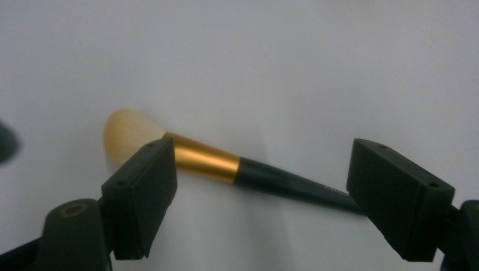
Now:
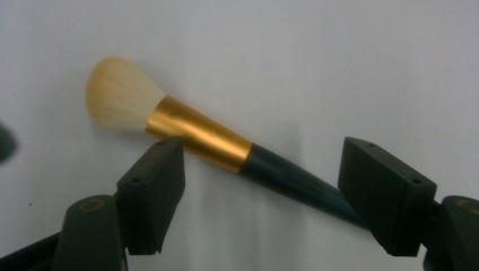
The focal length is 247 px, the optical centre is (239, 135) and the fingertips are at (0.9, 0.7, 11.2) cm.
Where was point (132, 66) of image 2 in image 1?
[137, 113]
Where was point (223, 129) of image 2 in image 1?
[215, 150]
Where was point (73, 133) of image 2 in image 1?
[92, 174]
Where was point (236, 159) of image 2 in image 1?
[229, 171]
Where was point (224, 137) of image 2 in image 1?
[217, 156]
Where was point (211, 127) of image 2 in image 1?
[206, 149]
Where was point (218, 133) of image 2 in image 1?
[212, 154]
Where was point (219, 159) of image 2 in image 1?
[215, 174]
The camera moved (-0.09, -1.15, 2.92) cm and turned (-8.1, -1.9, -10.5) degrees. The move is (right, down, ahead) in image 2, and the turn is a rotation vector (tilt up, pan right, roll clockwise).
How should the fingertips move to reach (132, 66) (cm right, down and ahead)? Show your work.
Same point in image 1: (137, 113)
Lens distortion: small
With the camera's turn undone = (137, 113) rotated by (8.1, 1.9, 10.5) degrees = (153, 60)
Disparity in x = 153 - 132 = 21 px
Pixels from centre = 153 - 239 = -86 px
Depth = (focal length * move right - pixels from centre * move ahead) / disparity = (247 * (-0.09) - (-86) * 2.92) / 21 = (-22.23 - (-251.12)) / 21 = 228.89 / 21 = 10.9 cm
Right of the camera = (x - centre x) * depth / focal length = (132 - 239) * 10.9 / 247 = -4.7 cm
Down from the camera = (y - centre y) * depth / focal length = (66 - 135) * 10.9 / 247 = -3.0 cm
From the fingertips = (right, down, depth) - fingertips = (-4.7, -3.0, 10.9) - (0.9, 0.7, 11.2) = (-5.6, -3.7, -0.3) cm
Between the fingers? no
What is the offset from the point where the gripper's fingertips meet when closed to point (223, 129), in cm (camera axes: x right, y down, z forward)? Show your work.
Same point in image 1: (215, 150)
Lens distortion: small
With the camera's turn undone = (215, 150) rotated by (8.1, 1.9, 10.5) degrees = (224, 111)
Disparity in y = 111 - 129 = -18 px
Pixels from centre = 111 - 135 = -24 px
Depth = (focal length * move down - pixels from centre * move ahead) / disparity = (247 * (-1.15) - (-24) * 2.92) / (-18) = (-284.05 - (-70.08)) / (-18) = -213.97 / (-18) = 11.9 cm
Right of the camera = (x - centre x) * depth / focal length = (223 - 239) * 11.9 / 247 = -0.8 cm
Down from the camera = (y - centre y) * depth / focal length = (129 - 135) * 11.9 / 247 = -0.3 cm
From the fingertips = (right, down, depth) - fingertips = (-0.8, -0.3, 11.9) - (0.9, 0.7, 11.2) = (-1.7, -1.0, 0.7) cm
Between the fingers? maybe
